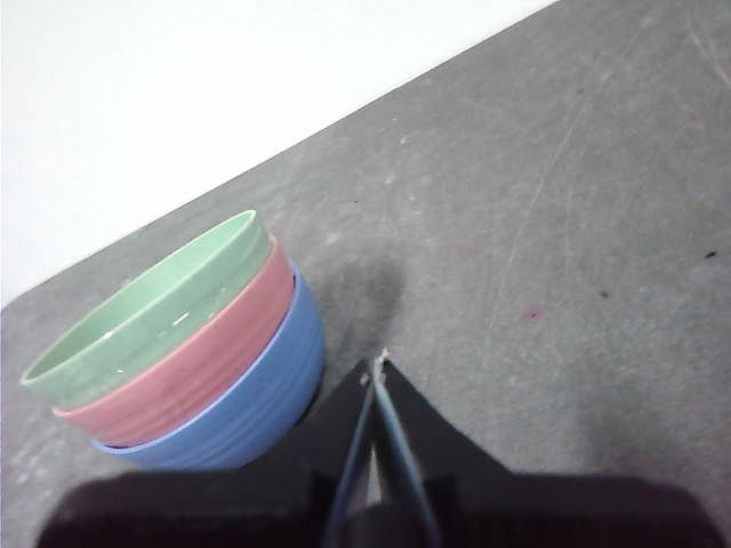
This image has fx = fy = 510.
distance camera point [385, 18]
Give it in centimetres. Reply in plain English.
Answer: Maybe 69.4 centimetres.
What's nearer the camera in this picture, point [356, 330] or point [656, 256]? Reply in plain English.
Answer: Point [656, 256].
From this vantage point, how far off is point [393, 112]? Give it in centimetres. Reply in plain English.
Answer: Depth: 66.4 centimetres.
Tell me if point [634, 282] is beyond 10 centimetres from the camera.
Answer: yes
Point [573, 308]: more than 60 centimetres from the lens or not?
Answer: no
How far is point [554, 277] from me, looking through this camera? Give it in centimetres. Reply in plain English.
Answer: Around 29.7 centimetres.
Quick check: how far is point [656, 256] from point [356, 330]? Give it in centimetres. Reply in plain English.
Answer: The distance is about 18.8 centimetres.
